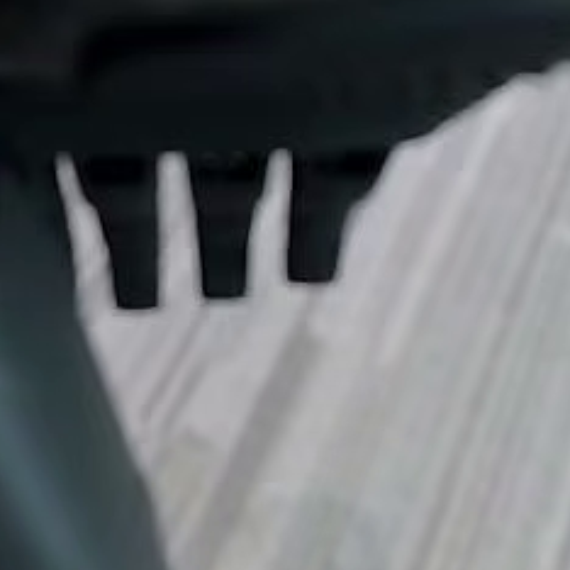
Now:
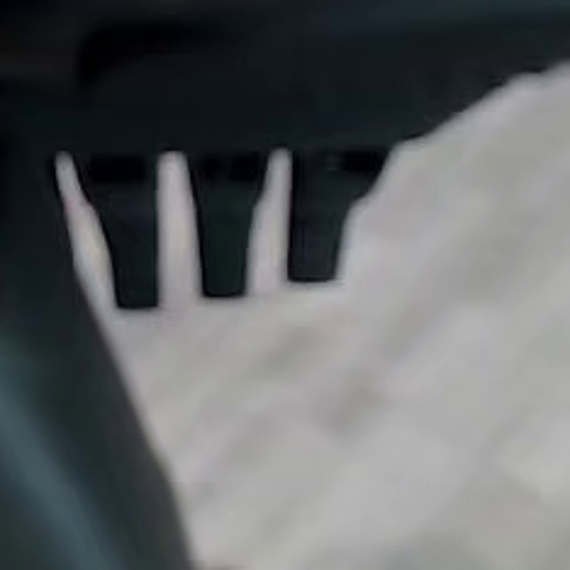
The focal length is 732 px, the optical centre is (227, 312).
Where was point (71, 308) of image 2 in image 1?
on the gripper
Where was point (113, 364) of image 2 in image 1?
on the gripper
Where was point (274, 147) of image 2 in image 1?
on the gripper
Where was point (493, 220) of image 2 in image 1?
hidden
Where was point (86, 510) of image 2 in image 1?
on the gripper
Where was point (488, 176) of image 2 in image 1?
hidden
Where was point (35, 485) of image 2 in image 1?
on the gripper
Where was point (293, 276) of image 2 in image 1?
on the gripper
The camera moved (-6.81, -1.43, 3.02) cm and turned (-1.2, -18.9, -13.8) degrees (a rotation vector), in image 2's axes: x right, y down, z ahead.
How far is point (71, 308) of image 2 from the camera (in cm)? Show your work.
In image 1: it moves with the camera, so can't triangulate
Estimated depth ≈ 7.9 cm
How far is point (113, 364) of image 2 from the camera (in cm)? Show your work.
In image 1: it moves with the camera, so can't triangulate
Estimated depth ≈ 9.0 cm
